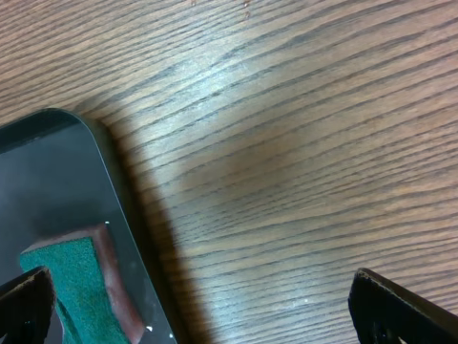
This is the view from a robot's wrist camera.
From the wrist camera's view, if the gripper slides right, is it moving toward or away from the green sponge seen at [92, 326]?
=> Away from.
If you had to nudge the green sponge seen at [92, 326] out of the gripper's reach, which direction, right or left, in the camera frame would you nudge it?
=> Left.
Taking x to grow rightward, would the offset dx = x_centre - x_object for the black tray seen at [26, 184] be positive or negative?
=> Positive.
